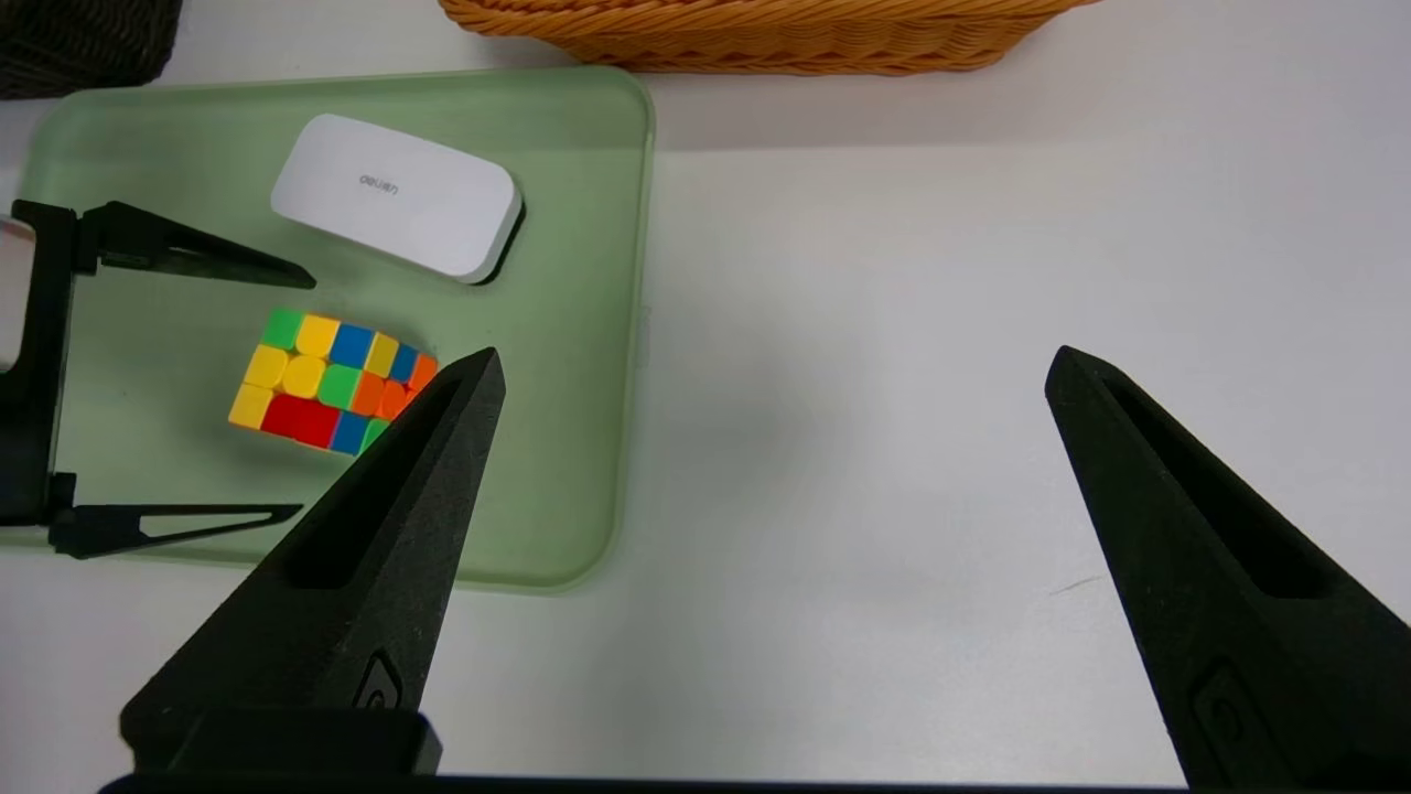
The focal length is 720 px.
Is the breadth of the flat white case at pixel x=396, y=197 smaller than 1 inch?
Nope
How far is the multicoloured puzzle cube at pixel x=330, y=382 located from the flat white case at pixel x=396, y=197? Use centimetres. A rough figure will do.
10 centimetres
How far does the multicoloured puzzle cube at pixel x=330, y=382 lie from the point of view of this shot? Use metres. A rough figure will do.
0.31 metres
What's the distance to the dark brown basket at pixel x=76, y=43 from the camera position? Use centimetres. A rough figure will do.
39 centimetres
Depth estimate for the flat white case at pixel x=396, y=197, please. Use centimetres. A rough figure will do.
35 centimetres
